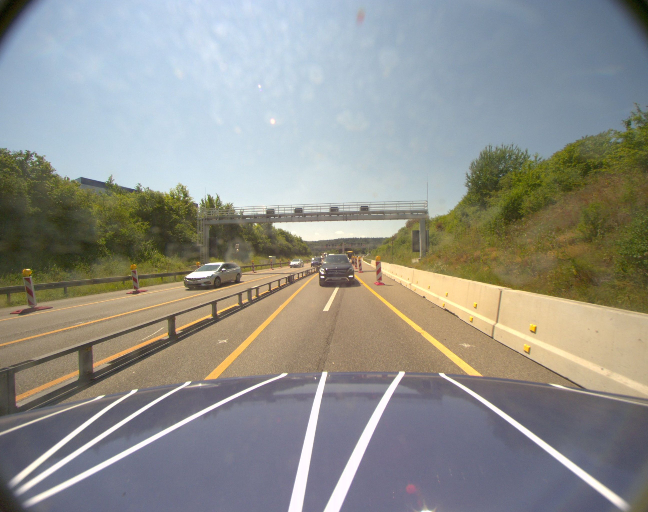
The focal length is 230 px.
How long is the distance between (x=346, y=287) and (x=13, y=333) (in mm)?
11436

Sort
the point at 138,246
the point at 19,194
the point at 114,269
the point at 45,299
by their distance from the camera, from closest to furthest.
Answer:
the point at 45,299, the point at 19,194, the point at 114,269, the point at 138,246

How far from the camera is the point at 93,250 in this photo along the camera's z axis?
18.4m

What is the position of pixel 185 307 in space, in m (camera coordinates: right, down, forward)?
(-5.27, 1.85, 8.57)

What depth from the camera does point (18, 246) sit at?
14.4 m

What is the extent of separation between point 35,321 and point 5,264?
37.2 feet

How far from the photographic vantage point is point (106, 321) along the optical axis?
694 centimetres

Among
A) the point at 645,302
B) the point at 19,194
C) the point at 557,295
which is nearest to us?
the point at 645,302

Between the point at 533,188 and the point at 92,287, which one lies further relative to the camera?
the point at 533,188

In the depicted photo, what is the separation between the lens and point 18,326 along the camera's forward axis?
673cm

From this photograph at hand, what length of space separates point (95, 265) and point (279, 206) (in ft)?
54.0

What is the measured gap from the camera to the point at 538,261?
8790mm

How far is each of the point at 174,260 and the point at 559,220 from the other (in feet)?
105

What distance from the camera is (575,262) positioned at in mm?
7164

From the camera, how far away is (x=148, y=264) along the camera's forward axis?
866 inches

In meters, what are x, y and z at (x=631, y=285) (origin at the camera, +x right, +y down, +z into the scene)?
(8.08, 0.72, 6.00)

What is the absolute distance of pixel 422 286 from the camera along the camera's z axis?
854 cm

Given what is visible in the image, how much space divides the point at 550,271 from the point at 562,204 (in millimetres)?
9446

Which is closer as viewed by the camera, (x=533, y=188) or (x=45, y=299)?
(x=45, y=299)

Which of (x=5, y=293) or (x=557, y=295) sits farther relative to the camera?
(x=5, y=293)

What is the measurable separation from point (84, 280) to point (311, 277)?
48.9ft

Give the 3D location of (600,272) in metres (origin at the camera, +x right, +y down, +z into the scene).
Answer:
(8.45, 0.42, 6.98)

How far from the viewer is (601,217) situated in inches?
382
